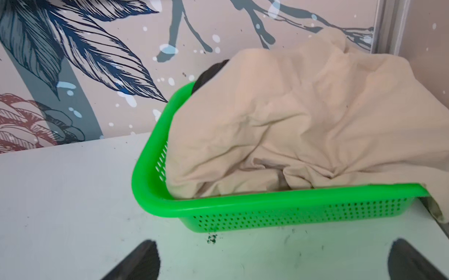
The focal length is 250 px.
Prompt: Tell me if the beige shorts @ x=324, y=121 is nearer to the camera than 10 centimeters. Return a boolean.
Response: False

